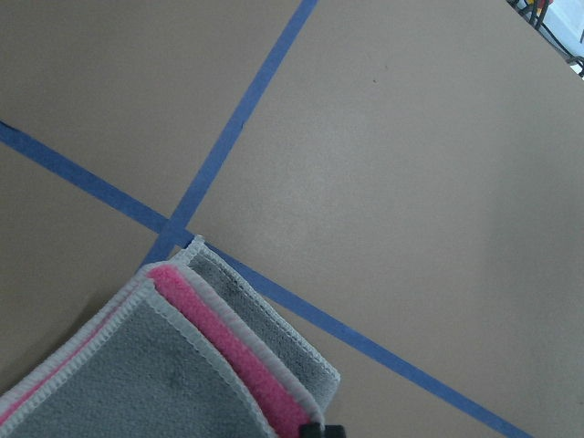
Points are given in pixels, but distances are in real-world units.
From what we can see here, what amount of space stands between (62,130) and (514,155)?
0.363 m

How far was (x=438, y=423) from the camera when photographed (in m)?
0.286

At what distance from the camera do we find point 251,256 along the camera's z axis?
252 mm

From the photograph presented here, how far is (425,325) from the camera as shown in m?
0.299

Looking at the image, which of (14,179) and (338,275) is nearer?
(14,179)

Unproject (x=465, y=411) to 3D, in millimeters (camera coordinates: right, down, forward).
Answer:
(123, 134, 298)

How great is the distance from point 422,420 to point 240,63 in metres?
0.265

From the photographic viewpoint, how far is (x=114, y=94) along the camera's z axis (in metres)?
0.238

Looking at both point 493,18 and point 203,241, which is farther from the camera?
point 493,18

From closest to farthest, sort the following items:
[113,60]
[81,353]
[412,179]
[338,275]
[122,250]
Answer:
1. [81,353]
2. [122,250]
3. [113,60]
4. [338,275]
5. [412,179]

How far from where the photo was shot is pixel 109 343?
0.643 feet

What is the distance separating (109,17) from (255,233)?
15.2 cm

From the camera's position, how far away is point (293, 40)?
11.95 inches

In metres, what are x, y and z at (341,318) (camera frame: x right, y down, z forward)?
(0.032, 0.063, 0.270)

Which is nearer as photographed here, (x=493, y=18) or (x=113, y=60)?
(x=113, y=60)

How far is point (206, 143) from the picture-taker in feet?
0.839

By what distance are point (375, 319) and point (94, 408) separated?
17.2 cm

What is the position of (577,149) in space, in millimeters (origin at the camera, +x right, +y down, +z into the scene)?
(294, -74, 435)

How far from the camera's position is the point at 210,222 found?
0.246 meters

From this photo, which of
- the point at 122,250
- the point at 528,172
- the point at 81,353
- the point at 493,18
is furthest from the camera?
the point at 493,18

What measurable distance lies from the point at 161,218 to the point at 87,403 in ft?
0.317

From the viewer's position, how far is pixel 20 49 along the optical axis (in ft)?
0.724

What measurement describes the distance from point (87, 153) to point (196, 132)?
0.062 metres
